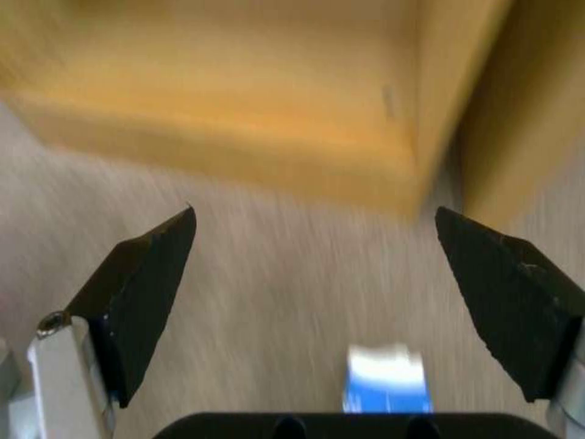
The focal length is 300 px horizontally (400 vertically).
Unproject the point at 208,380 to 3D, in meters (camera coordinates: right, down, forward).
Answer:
(-0.103, 0.148, 0.361)

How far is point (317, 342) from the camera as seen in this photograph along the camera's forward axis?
0.37 metres

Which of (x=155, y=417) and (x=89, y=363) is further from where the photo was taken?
(x=155, y=417)

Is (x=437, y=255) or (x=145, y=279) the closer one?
(x=145, y=279)

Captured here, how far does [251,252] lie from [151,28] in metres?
0.30

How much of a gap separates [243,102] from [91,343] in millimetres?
350

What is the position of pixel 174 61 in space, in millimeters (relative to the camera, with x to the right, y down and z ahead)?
(-170, -170, 427)

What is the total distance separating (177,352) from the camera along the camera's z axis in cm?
37.4

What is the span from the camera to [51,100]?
0.41 metres

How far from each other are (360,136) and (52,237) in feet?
1.50

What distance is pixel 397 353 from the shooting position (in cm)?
36.1

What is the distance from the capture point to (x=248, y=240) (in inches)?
16.64

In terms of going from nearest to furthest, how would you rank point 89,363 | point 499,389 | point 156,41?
point 89,363, point 499,389, point 156,41

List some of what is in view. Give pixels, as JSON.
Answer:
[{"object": "packet", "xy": [387, 378]}]

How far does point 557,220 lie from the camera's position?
1.347ft

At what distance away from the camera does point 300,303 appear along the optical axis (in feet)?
1.27

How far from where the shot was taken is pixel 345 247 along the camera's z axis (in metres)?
0.41

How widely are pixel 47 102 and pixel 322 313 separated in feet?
1.44
